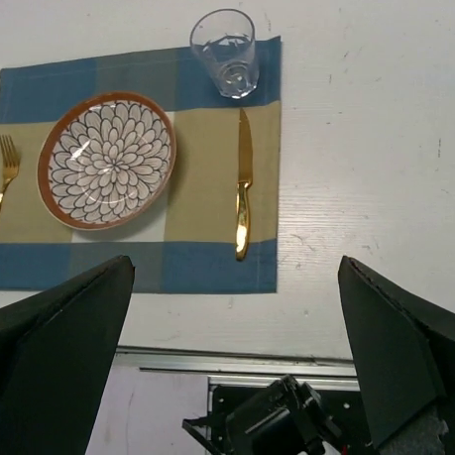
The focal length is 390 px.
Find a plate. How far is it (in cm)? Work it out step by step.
Pixel: (108, 153)
Edge pixels: (53, 214), (160, 107)
Apparent span = √((160 - 53)² + (214 - 107)²) = 151 px
Physical span ≈ 20.5 cm
Distance = focal length · physical span / apparent span = 390 · 20.5 / 151 = 52.9 cm
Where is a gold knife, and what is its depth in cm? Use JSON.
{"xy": [245, 143], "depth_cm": 52.9}
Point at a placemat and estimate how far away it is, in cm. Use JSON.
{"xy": [178, 244], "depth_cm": 50.5}
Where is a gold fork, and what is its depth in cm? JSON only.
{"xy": [9, 153], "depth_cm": 59.9}
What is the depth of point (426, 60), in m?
0.516
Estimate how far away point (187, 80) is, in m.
0.577
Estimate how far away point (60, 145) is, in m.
0.561
